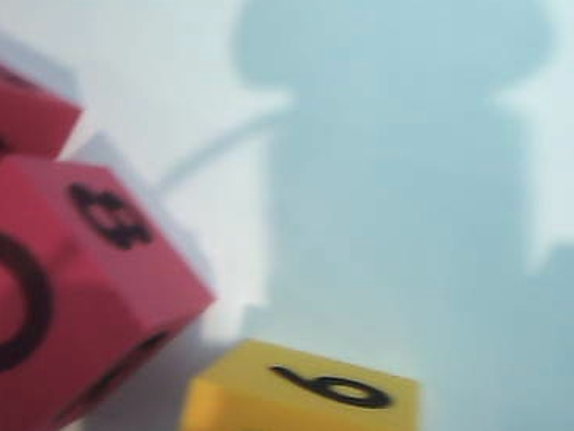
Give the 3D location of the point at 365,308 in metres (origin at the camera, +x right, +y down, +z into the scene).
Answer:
(0.021, 0.025, 0.195)

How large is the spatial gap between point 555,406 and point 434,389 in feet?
0.104

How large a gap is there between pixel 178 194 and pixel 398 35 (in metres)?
0.075

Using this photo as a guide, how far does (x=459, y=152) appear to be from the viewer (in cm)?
18.9

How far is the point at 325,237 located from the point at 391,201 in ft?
0.068

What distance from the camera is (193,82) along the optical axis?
0.203 meters

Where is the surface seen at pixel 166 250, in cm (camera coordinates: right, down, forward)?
(-3.3, 0.9, 19.8)

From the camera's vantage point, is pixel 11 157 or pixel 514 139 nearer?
pixel 11 157

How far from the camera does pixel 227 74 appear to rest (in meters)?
0.201

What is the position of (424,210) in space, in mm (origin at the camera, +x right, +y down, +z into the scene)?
(37, -1, 191)

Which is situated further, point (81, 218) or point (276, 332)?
point (276, 332)

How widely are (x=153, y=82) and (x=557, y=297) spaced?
4.94 inches

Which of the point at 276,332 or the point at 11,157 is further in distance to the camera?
the point at 276,332

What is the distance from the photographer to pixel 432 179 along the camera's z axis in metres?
0.191

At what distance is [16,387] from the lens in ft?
0.526

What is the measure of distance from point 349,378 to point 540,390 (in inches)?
2.04

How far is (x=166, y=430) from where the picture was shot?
20.7 cm

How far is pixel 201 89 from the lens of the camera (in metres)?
0.203

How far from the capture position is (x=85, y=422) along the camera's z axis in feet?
0.693

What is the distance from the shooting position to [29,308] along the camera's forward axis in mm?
159
